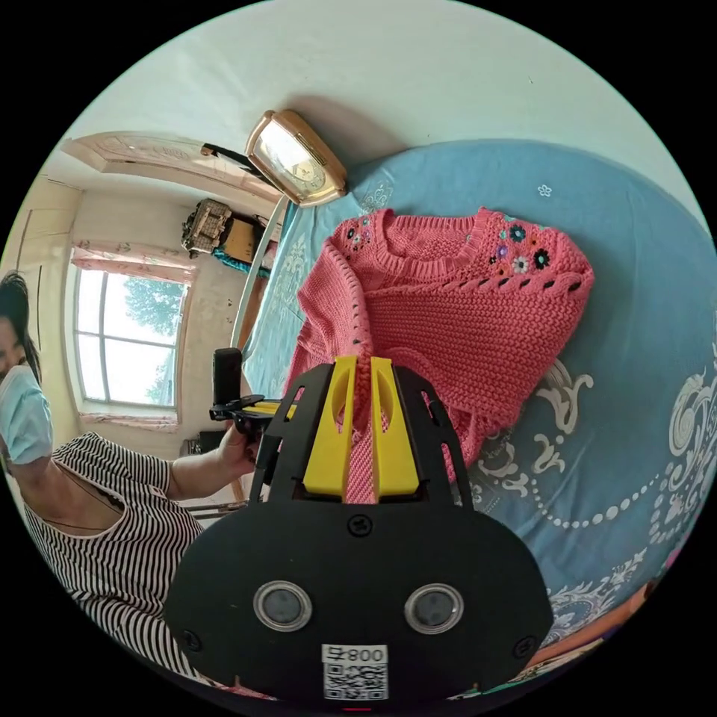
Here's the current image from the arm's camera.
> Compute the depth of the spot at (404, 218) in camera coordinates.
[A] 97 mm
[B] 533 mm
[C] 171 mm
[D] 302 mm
[D]
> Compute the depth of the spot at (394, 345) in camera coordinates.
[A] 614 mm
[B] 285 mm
[B]
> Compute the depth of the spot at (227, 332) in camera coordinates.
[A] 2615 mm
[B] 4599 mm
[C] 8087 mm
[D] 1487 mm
[A]
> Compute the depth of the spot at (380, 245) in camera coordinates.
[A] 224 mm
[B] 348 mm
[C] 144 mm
[B]
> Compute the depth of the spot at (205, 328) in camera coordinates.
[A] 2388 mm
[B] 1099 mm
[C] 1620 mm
[A]
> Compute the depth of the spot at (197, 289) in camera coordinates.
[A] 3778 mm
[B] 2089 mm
[B]
